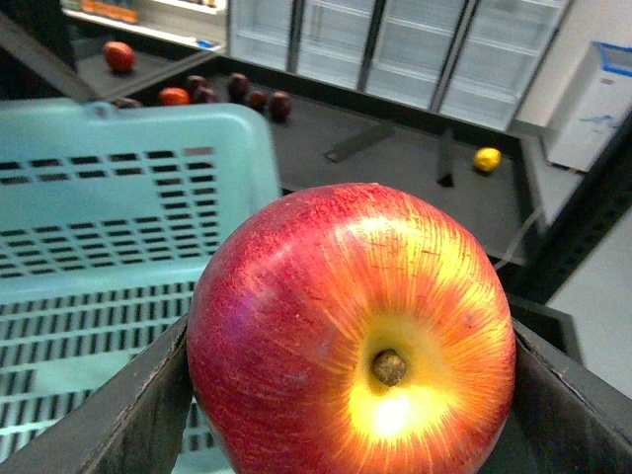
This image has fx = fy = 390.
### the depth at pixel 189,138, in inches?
About 12.5 inches.

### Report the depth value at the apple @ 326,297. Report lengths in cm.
Close to 7.0 centimeters.

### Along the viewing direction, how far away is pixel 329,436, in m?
Around 0.069 meters.

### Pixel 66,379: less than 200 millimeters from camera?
no

